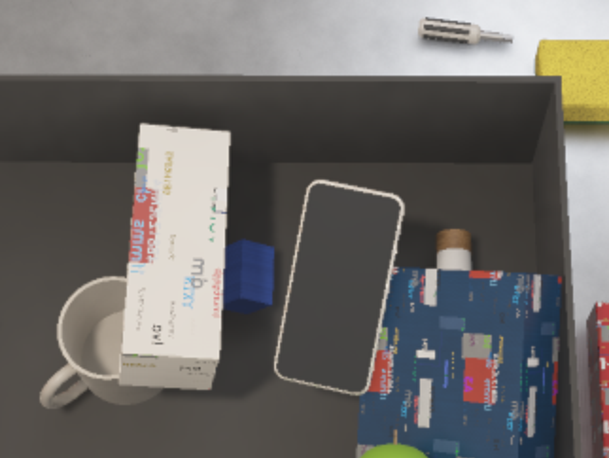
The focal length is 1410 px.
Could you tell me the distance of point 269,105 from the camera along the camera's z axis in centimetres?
114.9

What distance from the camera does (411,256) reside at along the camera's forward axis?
4.031ft

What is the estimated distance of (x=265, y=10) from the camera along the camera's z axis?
1.321 metres

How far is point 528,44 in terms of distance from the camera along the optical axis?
1.298 m

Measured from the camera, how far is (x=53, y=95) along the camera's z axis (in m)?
1.141

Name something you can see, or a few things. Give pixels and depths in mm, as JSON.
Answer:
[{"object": "phone", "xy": [339, 286], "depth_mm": 1068}]

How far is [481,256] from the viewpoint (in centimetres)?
122.6
